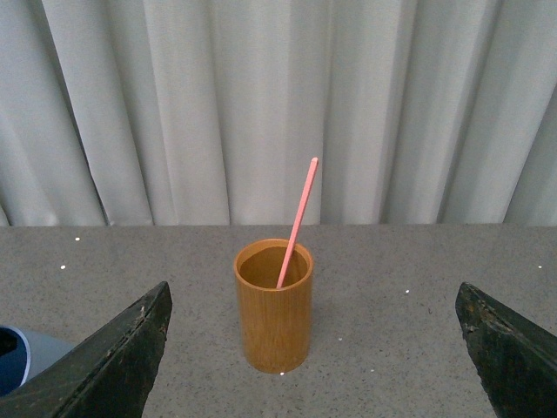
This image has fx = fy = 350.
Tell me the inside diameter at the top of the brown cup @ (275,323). 7 centimeters
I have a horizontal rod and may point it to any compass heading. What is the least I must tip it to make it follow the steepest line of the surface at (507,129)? 88 deg
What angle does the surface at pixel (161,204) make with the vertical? 4 deg
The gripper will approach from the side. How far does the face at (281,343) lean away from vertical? 0 deg
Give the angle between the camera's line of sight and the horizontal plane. 30 deg
